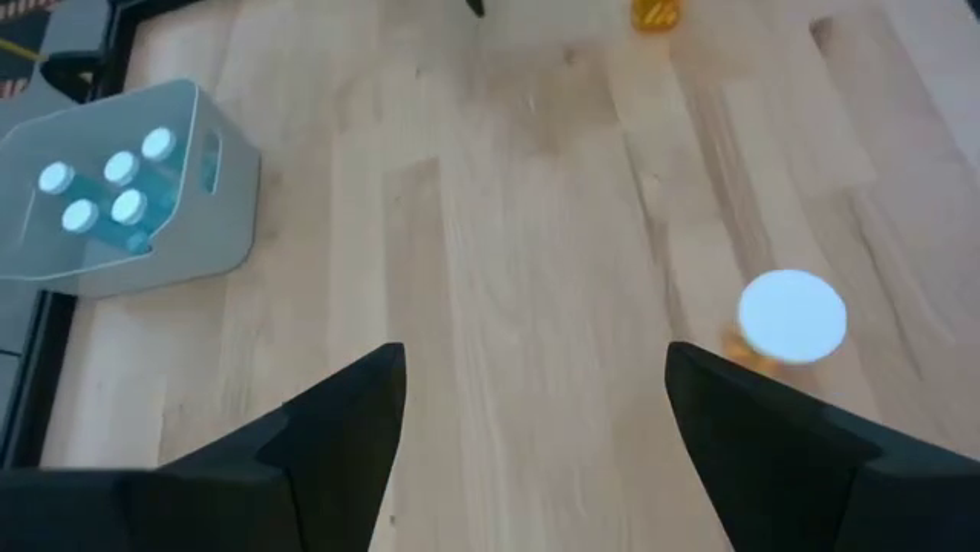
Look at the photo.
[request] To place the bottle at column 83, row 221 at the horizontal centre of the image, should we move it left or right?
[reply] right
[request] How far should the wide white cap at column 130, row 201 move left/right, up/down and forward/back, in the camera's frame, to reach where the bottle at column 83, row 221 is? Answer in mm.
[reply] 42 left, then 14 down, then 7 forward
